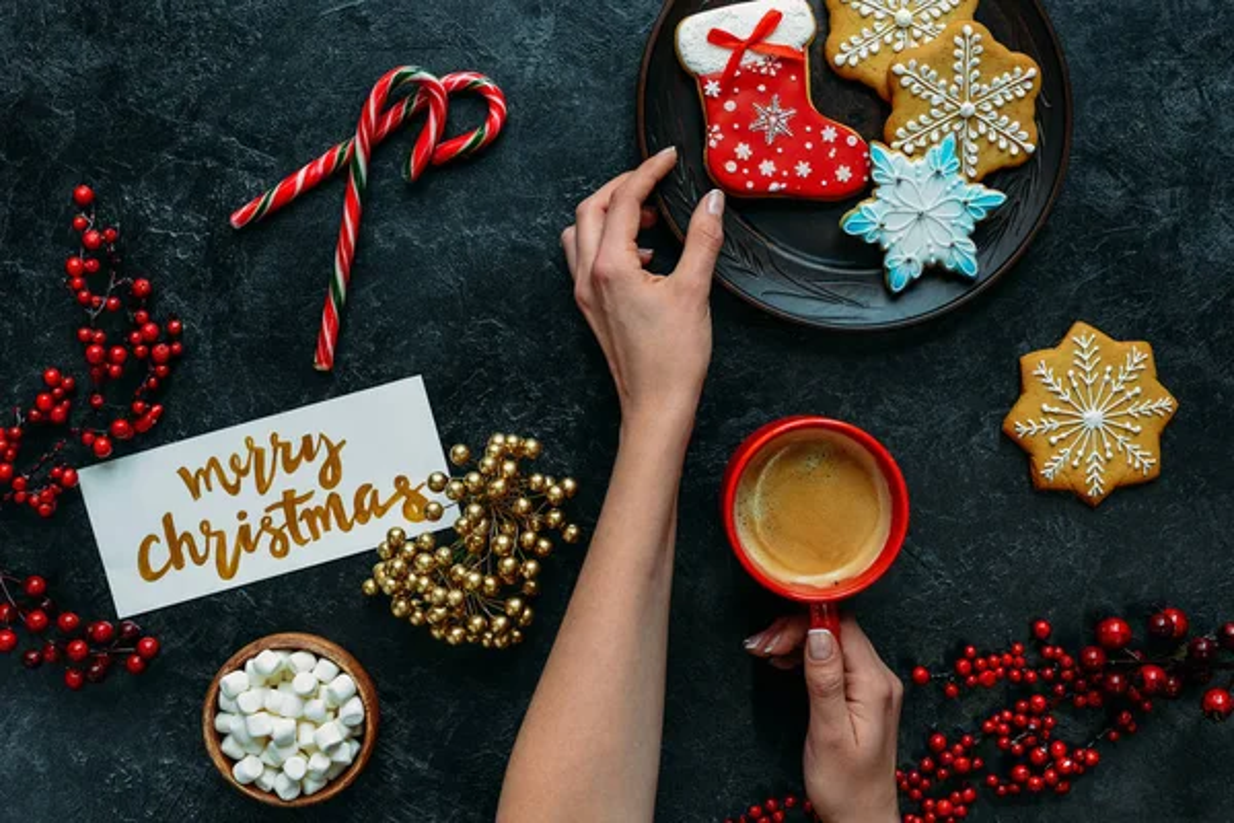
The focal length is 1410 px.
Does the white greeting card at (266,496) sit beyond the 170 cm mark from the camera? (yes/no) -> no
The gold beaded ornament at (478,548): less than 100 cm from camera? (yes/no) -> yes
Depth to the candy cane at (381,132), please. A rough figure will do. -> Estimated at 72 cm.
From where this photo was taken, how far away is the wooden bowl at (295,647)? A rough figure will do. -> Estimated at 70 cm.
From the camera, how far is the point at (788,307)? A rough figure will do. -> 70 cm or so.
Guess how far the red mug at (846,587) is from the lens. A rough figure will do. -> It's 67 cm away.
